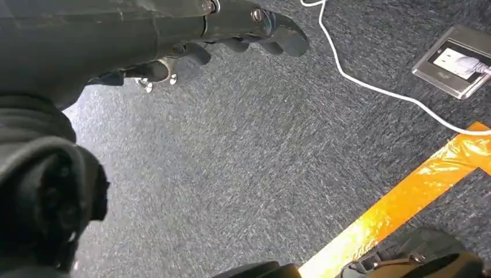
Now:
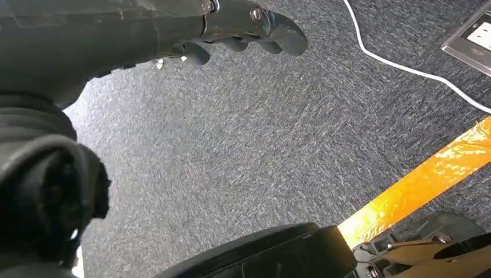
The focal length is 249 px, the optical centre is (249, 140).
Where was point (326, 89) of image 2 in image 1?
[309, 111]
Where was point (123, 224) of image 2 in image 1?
[113, 251]
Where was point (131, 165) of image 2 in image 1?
[121, 189]
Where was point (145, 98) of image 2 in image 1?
[134, 121]
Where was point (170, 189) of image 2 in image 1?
[161, 213]
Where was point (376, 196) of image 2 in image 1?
[361, 214]
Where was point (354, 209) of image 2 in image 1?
[341, 228]
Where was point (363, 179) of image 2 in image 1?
[348, 198]
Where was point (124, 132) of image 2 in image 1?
[114, 156]
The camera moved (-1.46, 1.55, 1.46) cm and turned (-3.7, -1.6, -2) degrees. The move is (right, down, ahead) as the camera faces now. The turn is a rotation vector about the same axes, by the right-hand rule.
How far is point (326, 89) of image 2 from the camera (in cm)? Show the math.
Match in image 1: (309, 111)
Lens distortion: small
Without the rotation = (309, 111) rotated by (3.7, 1.6, 2) degrees = (318, 97)
Parallax in x = 318 - 326 = -8 px, too small to triangulate
Depth ≈ 58.7 cm
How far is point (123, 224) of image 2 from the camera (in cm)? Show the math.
Match in image 1: (113, 251)
Lens distortion: small
Without the rotation = (113, 251) rotated by (3.7, 1.6, 2) degrees = (122, 226)
Parallax in y = 226 - 224 = 2 px, too small to triangulate
Depth ≈ 113.2 cm
